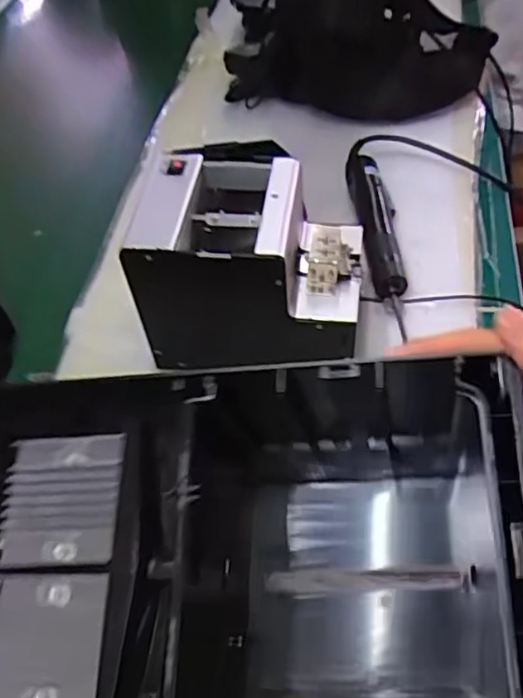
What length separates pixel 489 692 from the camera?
1.071 ft

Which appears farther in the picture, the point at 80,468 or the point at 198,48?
the point at 198,48

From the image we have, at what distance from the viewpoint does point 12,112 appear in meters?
1.040

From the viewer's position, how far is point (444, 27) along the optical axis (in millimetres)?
807

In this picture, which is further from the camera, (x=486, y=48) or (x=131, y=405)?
(x=486, y=48)

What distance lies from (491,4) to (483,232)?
690 mm

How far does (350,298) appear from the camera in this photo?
1.716ft

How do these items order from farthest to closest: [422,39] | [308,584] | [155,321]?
[422,39] > [155,321] > [308,584]

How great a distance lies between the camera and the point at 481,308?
0.598 metres

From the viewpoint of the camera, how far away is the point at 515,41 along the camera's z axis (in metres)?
1.030

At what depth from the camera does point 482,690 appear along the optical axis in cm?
32.9

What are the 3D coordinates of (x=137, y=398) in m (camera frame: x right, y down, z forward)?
(-0.065, 0.027, 0.332)

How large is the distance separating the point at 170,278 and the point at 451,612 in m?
0.314

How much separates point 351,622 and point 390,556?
0.048 m

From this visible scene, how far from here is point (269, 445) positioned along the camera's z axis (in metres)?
0.417

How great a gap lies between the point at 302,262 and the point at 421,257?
20.2cm

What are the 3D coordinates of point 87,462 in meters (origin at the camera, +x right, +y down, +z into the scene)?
(-0.092, 0.062, 0.335)

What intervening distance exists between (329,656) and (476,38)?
80.1cm

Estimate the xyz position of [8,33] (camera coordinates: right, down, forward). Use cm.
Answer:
(-75.2, -94.0, 203.5)

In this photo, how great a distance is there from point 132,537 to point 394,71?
0.759 m

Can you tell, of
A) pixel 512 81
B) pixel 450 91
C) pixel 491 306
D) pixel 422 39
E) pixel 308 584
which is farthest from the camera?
pixel 512 81

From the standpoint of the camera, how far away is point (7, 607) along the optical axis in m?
0.315

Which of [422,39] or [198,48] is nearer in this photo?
[422,39]
